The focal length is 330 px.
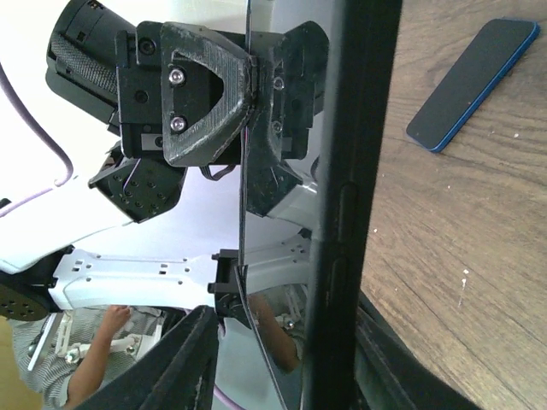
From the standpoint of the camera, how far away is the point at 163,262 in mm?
424

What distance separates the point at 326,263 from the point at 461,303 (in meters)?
0.273

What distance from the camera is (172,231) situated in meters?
0.724

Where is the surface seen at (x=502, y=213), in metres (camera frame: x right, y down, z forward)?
(0.195, 0.007, 0.279)

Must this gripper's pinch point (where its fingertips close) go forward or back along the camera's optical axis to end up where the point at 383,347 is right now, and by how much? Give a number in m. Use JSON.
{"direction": "back", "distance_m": 0.027}

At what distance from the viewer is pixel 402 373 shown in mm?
60

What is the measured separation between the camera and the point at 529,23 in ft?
1.039

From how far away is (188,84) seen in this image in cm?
15.5

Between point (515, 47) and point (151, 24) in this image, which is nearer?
point (151, 24)

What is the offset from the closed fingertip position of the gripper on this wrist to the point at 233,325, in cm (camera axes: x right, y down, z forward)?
(-8.6, 23.3, 64.1)

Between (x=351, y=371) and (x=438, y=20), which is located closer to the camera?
(x=351, y=371)

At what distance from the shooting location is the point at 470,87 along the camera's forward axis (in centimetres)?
35.0

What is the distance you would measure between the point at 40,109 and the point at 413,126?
0.623 m

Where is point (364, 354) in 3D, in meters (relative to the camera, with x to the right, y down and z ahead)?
(0.020, 0.032, 0.071)

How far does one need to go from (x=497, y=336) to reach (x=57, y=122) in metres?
0.712

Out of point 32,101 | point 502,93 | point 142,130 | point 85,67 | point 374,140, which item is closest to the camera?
point 374,140

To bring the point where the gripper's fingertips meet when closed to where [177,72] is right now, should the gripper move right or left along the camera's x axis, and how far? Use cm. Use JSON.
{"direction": "left", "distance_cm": 4.5}

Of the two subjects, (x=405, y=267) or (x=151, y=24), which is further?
(x=405, y=267)

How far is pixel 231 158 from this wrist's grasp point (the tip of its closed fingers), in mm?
99

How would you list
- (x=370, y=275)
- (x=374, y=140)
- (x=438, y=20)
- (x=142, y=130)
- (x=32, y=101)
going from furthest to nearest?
(x=32, y=101), (x=438, y=20), (x=370, y=275), (x=142, y=130), (x=374, y=140)

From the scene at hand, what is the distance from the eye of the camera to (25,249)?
34.6cm

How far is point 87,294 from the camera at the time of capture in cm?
40.2

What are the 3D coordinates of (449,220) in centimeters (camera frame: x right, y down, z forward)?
(17.4, 1.6, 32.5)

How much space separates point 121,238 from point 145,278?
0.340 metres

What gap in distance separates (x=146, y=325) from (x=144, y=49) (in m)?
1.407

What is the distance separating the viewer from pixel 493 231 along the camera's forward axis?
28.0cm

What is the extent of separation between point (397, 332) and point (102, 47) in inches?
13.90
